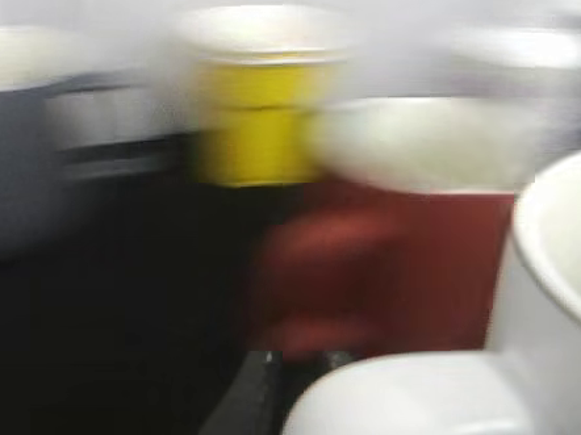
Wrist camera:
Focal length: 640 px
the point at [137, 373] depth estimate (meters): 0.24
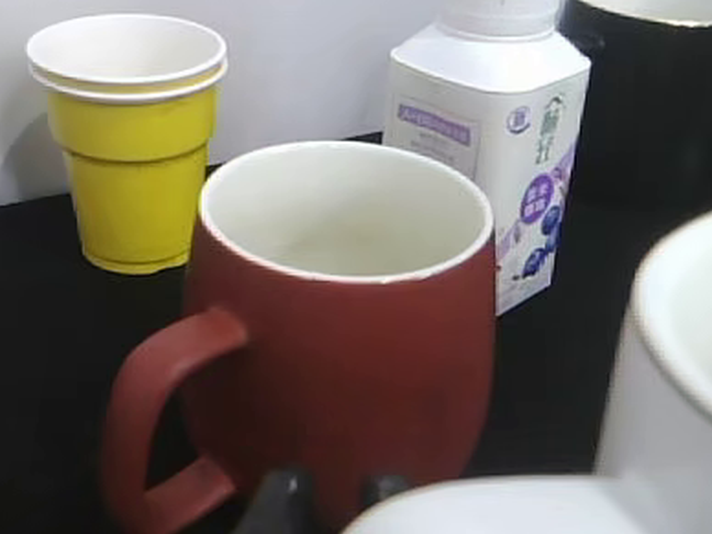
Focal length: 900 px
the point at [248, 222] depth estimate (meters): 0.26
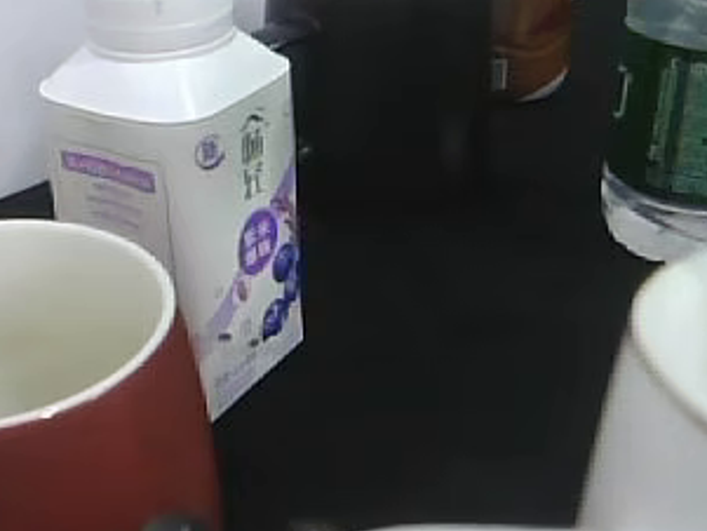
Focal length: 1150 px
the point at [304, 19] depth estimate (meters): 0.41
